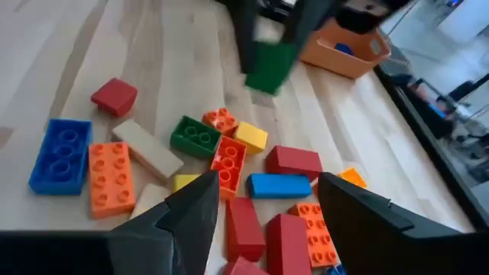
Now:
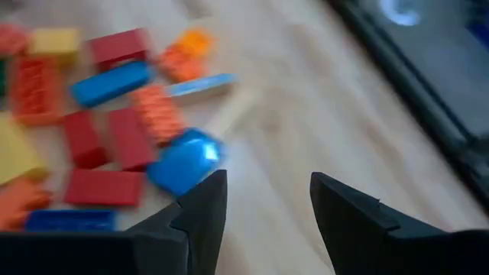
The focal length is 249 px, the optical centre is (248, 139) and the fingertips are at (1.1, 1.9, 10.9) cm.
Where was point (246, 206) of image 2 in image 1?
out of view
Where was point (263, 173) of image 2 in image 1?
out of view
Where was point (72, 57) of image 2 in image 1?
[256, 152]
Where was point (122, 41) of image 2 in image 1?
[302, 157]
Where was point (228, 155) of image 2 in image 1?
out of view
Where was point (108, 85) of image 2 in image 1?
[277, 186]
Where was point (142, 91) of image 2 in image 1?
[305, 205]
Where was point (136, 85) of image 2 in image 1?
[297, 196]
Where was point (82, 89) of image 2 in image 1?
[255, 181]
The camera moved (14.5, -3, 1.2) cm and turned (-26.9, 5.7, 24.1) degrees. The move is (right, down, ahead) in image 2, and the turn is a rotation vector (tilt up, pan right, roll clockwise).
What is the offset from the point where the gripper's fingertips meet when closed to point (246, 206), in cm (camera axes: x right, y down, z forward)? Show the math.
Same point in image 1: out of view, so can't triangulate
Depth by eye: about 26.8 cm
Right of the camera = (x - centre x) * depth / focal length = (246 - 248) * 26.8 / 249 = -0.2 cm
Down from the camera = (y - centre y) * depth / focal length = (206 - 139) * 26.8 / 249 = 7.2 cm
Offset = (right, down, depth) - fingertips = (-0.2, 7.2, 26.8) - (1.1, 1.9, 10.9) = (-1.3, 5.3, 15.9) cm
Would the fingertips close on that exact spot? no
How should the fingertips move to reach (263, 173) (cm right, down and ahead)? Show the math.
Same point in image 1: out of view, so can't triangulate
Depth by eye: about 28.4 cm
Right of the camera = (x - centre x) * depth / focal length = (263 - 248) * 28.4 / 249 = 1.7 cm
Down from the camera = (y - centre y) * depth / focal length = (173 - 139) * 28.4 / 249 = 3.9 cm
Offset = (right, down, depth) - fingertips = (1.7, 3.9, 28.4) - (1.1, 1.9, 10.9) = (0.6, 2.0, 17.5) cm
Would the fingertips close on that exact spot? no
